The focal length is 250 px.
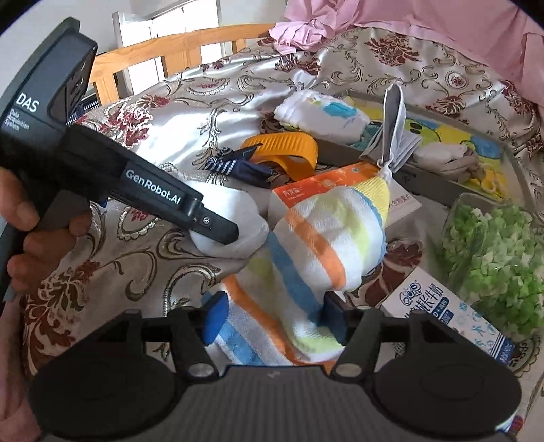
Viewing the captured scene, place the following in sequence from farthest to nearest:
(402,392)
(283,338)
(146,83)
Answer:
(146,83)
(283,338)
(402,392)

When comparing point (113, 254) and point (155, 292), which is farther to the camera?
point (113, 254)

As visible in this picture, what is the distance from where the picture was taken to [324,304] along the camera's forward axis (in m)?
0.119

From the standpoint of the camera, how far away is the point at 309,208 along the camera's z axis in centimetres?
15.9

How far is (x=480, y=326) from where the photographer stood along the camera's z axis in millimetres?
129

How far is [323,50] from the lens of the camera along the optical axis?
21.08 inches

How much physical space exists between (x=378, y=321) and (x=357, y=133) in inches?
10.41

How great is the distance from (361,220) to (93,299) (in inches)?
8.36

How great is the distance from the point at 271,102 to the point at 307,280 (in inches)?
14.81

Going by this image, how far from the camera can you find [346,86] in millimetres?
472

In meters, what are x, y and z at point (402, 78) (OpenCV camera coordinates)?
(0.297, -0.371, 0.453)

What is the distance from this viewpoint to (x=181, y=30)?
1330 millimetres

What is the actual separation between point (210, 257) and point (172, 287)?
38 mm

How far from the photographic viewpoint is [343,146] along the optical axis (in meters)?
0.276

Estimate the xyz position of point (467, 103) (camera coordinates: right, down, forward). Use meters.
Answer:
(0.417, -0.289, 0.372)

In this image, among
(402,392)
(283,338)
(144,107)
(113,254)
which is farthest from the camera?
(144,107)

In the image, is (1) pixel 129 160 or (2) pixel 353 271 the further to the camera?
(2) pixel 353 271

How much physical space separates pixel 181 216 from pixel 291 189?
107mm

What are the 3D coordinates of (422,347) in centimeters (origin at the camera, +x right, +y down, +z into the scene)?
(4.3, 3.3, 6.0)

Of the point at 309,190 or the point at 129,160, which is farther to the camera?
the point at 309,190

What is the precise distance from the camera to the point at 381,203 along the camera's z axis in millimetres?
177

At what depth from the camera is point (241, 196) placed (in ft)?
0.699

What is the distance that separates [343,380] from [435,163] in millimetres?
263
